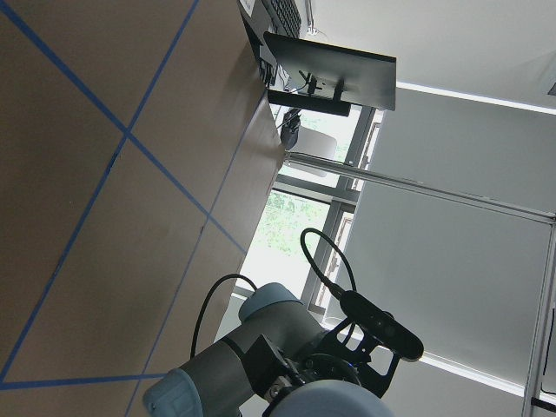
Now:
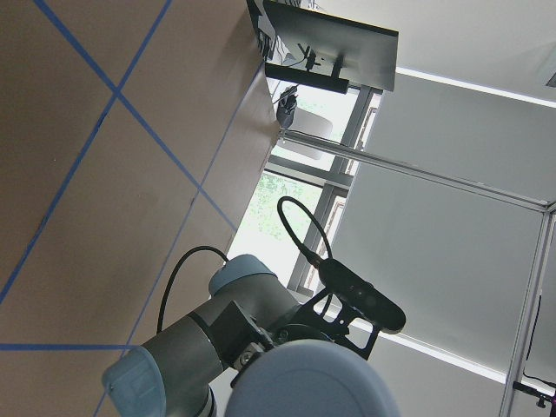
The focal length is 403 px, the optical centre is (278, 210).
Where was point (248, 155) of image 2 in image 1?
[254, 179]
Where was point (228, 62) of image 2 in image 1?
[232, 94]
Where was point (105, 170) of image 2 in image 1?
[118, 207]
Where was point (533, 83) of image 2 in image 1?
[535, 92]
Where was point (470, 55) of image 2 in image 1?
[470, 67]
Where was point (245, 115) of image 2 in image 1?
[250, 141]
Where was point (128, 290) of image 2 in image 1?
[142, 321]
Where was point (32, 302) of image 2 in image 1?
[51, 340]
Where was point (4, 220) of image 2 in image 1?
[24, 263]
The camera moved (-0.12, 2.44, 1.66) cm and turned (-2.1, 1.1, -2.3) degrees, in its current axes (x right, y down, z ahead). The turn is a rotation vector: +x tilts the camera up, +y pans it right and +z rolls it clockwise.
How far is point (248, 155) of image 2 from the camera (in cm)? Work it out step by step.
Same point in image 1: (254, 179)
Lens distortion: small
Without the rotation = (254, 179) rotated by (2.1, -1.1, 2.3) degrees = (248, 163)
Disparity in y = 163 - 155 = 8 px, too small to triangulate
Depth by eye ≈ 122.5 cm
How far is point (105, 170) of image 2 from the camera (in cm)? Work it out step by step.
Same point in image 1: (118, 207)
Lens distortion: small
Without the rotation = (118, 207) rotated by (2.1, -1.1, 2.3) degrees = (109, 186)
Disparity in y = 186 - 170 = 16 px
Pixels from centre = 186 - 210 = -24 px
Depth = (focal length × move down - pixels from centre × move ahead) / disparity = (403 × 2.44 - (-24) × 1.66) / 16 = (983.32 - (-39.84)) / 16 = 1023.16 / 16 = 63.9 cm
